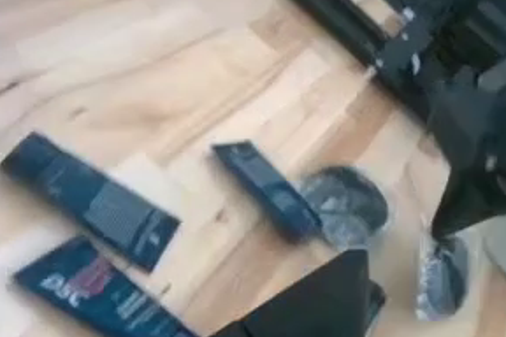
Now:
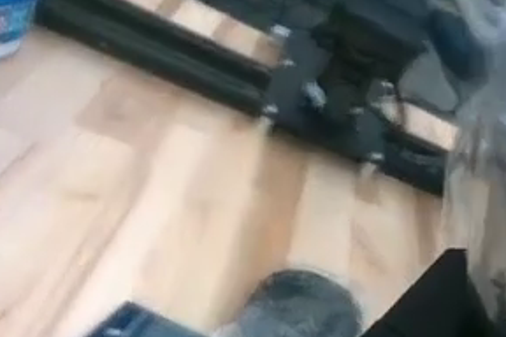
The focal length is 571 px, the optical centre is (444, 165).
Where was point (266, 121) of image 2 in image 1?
[372, 71]
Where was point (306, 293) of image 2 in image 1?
[361, 188]
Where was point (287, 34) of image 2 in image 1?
[411, 17]
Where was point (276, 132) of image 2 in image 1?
[377, 82]
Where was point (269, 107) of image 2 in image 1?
[377, 62]
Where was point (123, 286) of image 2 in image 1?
[247, 131]
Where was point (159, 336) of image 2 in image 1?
[260, 164]
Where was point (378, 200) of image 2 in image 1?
[434, 158]
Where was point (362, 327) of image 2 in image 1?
[387, 225]
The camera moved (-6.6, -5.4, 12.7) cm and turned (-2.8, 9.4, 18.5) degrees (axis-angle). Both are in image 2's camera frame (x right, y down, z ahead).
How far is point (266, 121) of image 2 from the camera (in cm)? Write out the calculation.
Match in image 1: (372, 71)
Lens distortion: small
With the camera's turn undone = (372, 71) rotated by (2.8, -9.4, -18.5) degrees = (242, 83)
Disparity in y = 83 − 121 = -38 px
Pixels from centre = 83 − 165 = -82 px
Depth = (focal length × move down − pixels from centre × move ahead) / disparity = (571 × (-5.4) − (-82) × 12.7) / (-38) = (-3083.4 − (-1041.4)) / (-38) = -2042 / (-38) = 53.7 cm
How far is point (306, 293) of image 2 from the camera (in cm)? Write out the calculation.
Match in image 1: (361, 188)
Lens distortion: small
With the camera's turn undone = (361, 188) rotated by (2.8, -9.4, -18.5) degrees = (272, 202)
Disparity in y = 202 − 293 = -91 px
Pixels from centre = 202 − 165 = 37 px
Depth = (focal length × move down − pixels from centre × move ahead) / disparity = (571 × (-5.4) − 37 × 12.7) / (-91) = (-3083.4 − 469.9) / (-91) = -3553.3 / (-91) = 39.0 cm
